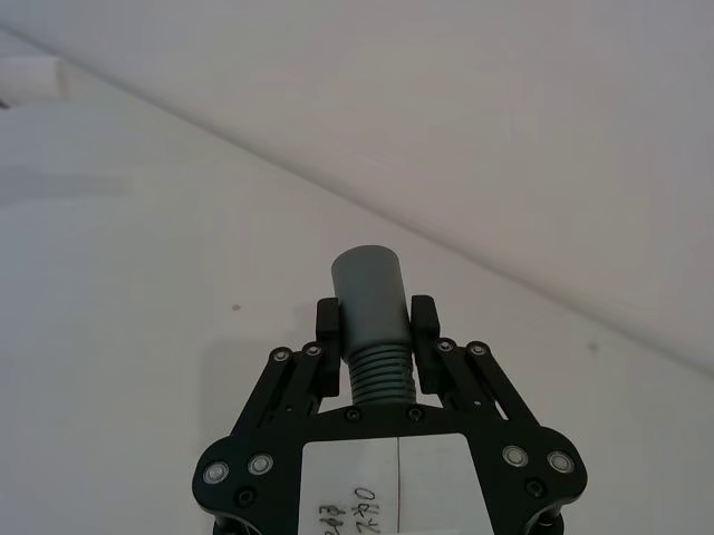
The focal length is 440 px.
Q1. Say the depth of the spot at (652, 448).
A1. 0.269 metres

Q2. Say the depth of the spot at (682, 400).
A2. 0.291 metres

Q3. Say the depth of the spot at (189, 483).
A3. 0.225 metres

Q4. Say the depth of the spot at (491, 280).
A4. 0.339 metres

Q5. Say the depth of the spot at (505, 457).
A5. 0.106 metres

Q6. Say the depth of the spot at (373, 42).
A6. 0.338 metres

